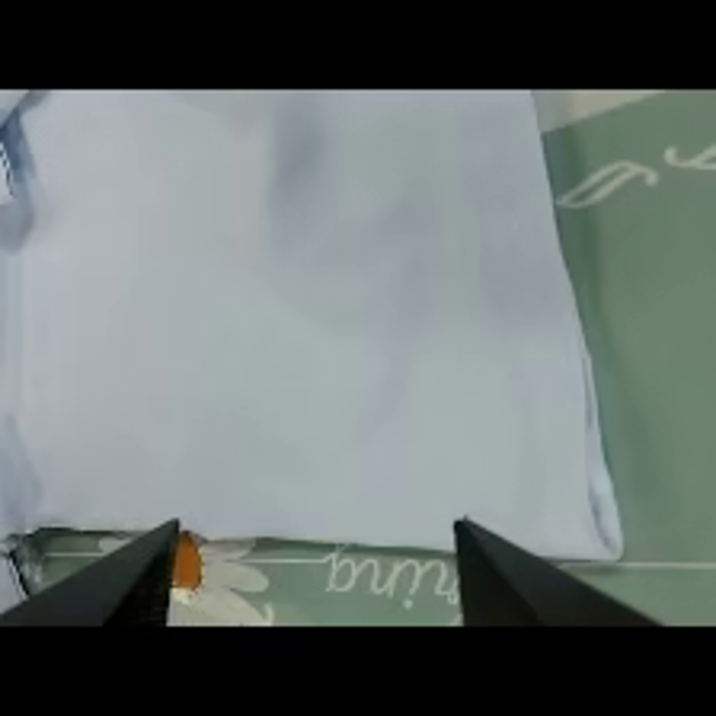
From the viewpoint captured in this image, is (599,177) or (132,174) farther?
(132,174)

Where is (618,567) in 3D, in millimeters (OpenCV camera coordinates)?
(100, 55, 240)

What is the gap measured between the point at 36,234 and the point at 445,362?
0.232 meters

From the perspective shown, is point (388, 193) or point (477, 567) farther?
point (388, 193)

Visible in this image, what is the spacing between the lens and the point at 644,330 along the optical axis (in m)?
0.217

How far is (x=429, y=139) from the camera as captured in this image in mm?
240

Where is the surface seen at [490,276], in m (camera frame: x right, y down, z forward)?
(0.059, -0.040, 0.239)

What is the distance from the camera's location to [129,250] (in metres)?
0.338

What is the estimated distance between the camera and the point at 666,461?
8.76 inches

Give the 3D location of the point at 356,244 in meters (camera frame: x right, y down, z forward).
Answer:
(0.016, -0.056, 0.265)

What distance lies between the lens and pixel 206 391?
33.1 cm

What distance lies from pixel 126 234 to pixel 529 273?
189 millimetres

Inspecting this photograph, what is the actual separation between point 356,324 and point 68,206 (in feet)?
0.555

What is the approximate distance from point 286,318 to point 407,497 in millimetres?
85

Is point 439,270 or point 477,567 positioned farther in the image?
point 439,270

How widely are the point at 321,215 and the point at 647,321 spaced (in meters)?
0.119

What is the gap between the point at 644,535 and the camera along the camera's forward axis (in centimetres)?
23.2

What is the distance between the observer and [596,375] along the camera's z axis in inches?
8.99

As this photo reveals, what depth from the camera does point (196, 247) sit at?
31.2 centimetres

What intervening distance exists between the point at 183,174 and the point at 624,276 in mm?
180

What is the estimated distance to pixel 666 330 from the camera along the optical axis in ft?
0.699
